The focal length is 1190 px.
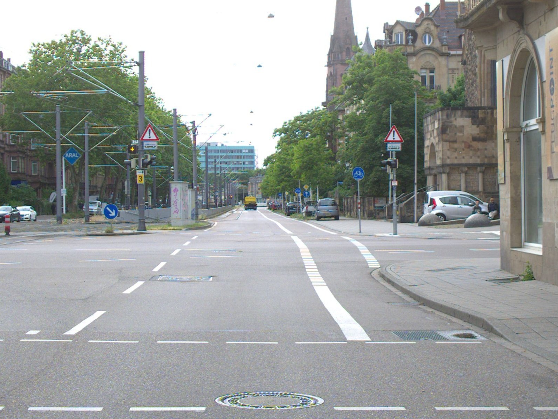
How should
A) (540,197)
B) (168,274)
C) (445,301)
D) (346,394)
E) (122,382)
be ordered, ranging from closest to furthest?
(346,394)
(122,382)
(445,301)
(540,197)
(168,274)

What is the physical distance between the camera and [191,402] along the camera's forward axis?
8.64m

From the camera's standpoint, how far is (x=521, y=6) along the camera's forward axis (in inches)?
776

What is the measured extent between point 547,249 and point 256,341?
8.92 metres

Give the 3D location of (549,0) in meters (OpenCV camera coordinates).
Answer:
(4.03, -3.09, 17.84)

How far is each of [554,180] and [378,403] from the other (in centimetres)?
1078

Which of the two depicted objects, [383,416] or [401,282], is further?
[401,282]

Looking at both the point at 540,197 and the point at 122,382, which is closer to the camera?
the point at 122,382

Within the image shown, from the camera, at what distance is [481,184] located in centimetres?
7246

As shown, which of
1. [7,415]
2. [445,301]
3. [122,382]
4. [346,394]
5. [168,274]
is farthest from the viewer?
[168,274]

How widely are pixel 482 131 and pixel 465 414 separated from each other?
6506cm

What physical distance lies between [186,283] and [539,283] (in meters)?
6.30

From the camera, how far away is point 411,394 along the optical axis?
357 inches

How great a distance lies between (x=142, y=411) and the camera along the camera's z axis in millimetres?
8276

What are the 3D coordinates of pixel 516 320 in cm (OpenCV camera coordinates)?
(272, 126, 1371)

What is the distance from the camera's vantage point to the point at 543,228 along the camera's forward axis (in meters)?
21.1

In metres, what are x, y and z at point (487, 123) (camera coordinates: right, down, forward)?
(12.50, -5.11, 72.03)

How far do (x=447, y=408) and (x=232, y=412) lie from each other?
5.04 ft

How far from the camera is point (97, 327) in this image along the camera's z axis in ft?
45.6

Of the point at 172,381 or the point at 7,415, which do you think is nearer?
the point at 7,415

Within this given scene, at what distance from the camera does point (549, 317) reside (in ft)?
45.6

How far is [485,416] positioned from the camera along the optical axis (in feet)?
26.8

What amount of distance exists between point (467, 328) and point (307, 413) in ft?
20.3
